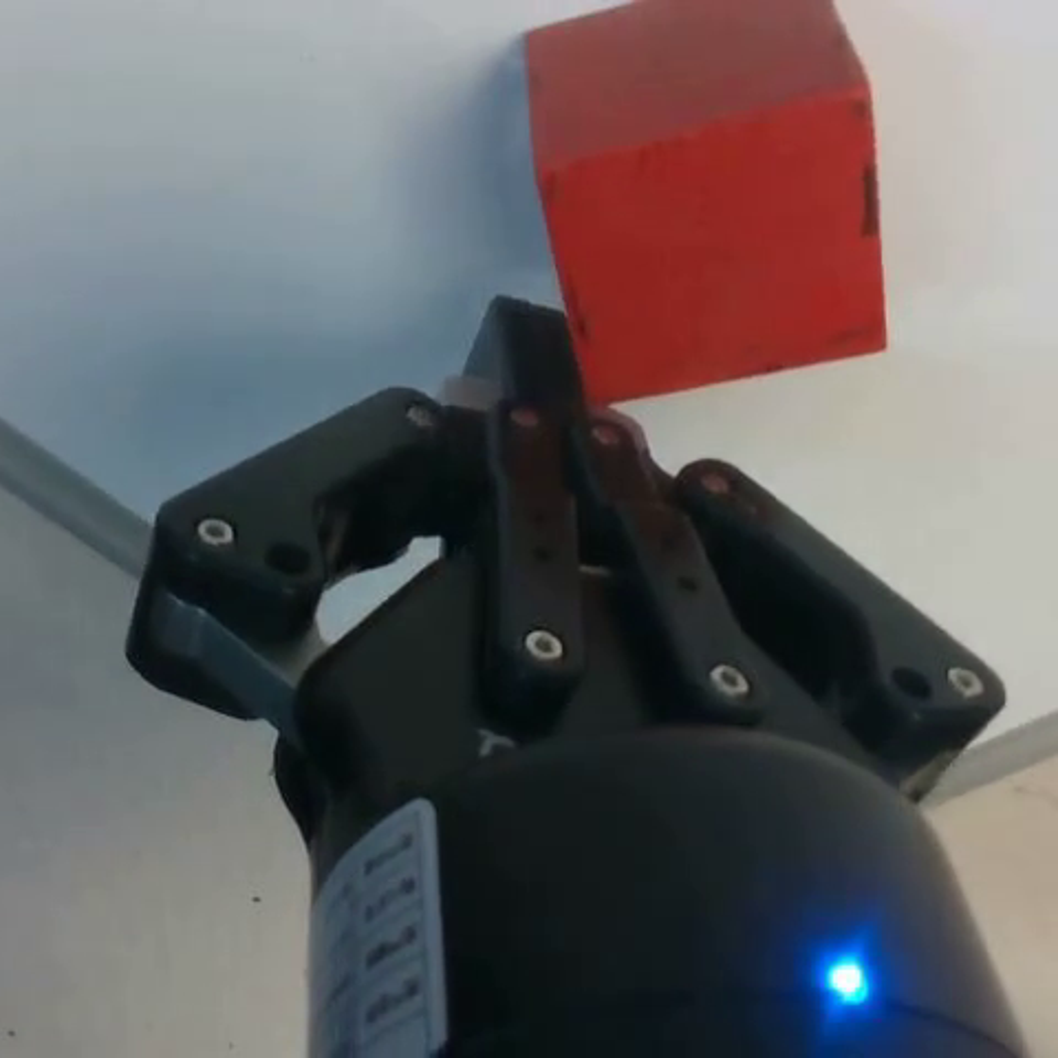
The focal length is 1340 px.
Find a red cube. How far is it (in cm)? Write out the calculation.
Position in the image: (706, 188)
Edges: (544, 215), (876, 157)
Span in the image = sqrt((876 - 544)^2 + (215 - 157)^2) = 337 px
True span ≈ 4.6 cm
Depth = focal length * true span / span in the image = 1340 * 4.6 / 337 = 18.3 cm
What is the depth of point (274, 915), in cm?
47.4
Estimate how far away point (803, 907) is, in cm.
10.9
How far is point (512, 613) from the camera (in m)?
0.148
